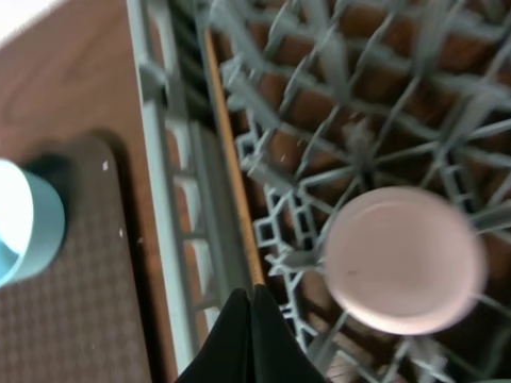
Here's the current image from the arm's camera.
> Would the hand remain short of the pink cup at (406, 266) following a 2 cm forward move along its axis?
Yes
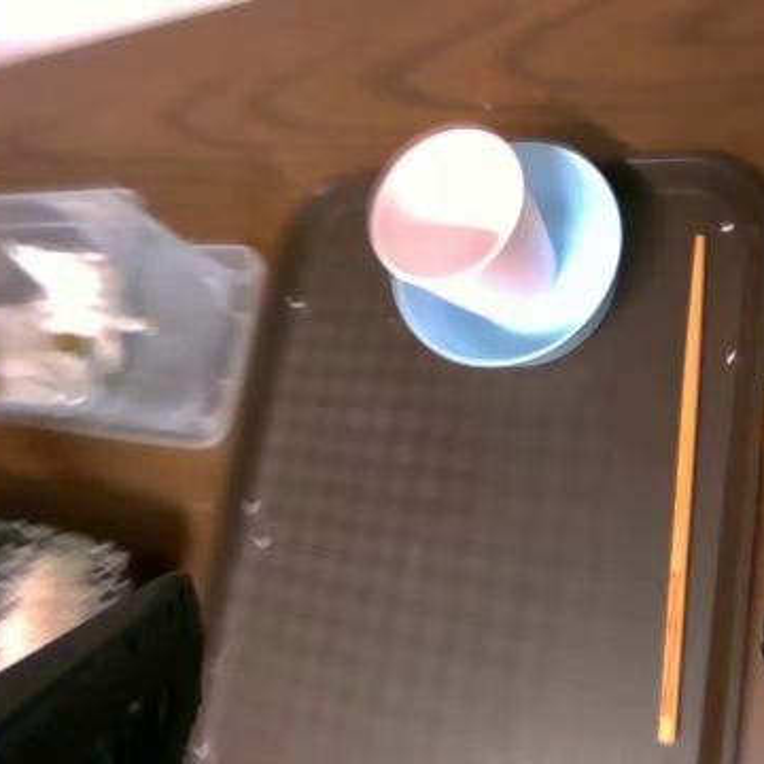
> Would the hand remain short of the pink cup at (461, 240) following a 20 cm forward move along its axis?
Yes
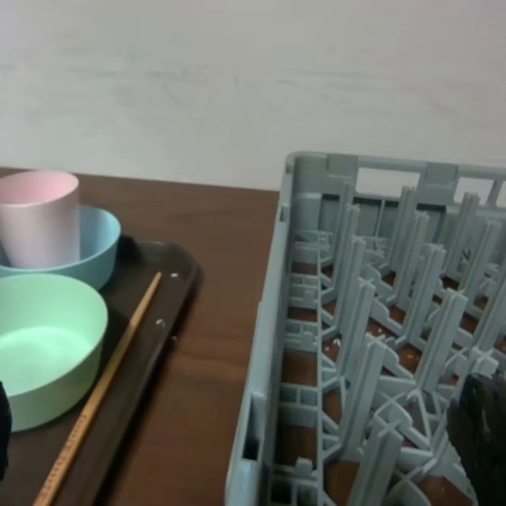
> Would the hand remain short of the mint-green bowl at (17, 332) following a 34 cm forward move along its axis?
No
